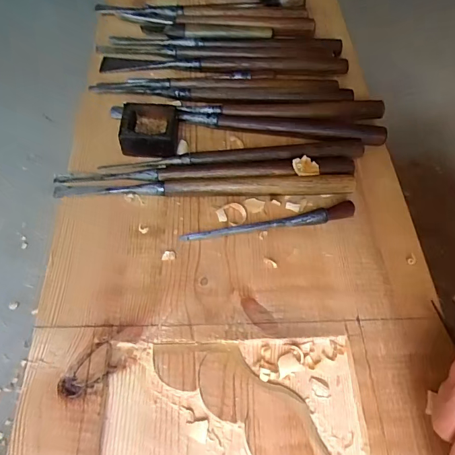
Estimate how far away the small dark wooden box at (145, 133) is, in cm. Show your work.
Endpoints: (118, 131), (178, 131)
True span ≈ 5.5 cm
Span in pixels = 178 - 118 = 60 px
Focal length ≈ 400 px
Distance from the camera = focal length · true span / span in pixels = 400 · 5.5 / 60 = 36.7 cm
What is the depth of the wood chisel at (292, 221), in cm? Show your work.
Endpoints: (185, 241), (354, 205)
True span ≈ 14.1 cm
Span in pixels = √((354 - 185)² + (241 - 205)²) = 173 px
Distance from the camera = focal length · true span / span in pixels = 400 · 14.1 / 173 = 32.6 cm
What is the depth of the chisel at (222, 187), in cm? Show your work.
Endpoints: (55, 187), (355, 185)
True span ≈ 25.6 cm
Span in pixels = √((355 - 55)² + (187 - 185)²) = 300 px
Distance from the camera = focal length · true span / span in pixels = 400 · 25.6 / 300 = 34.1 cm
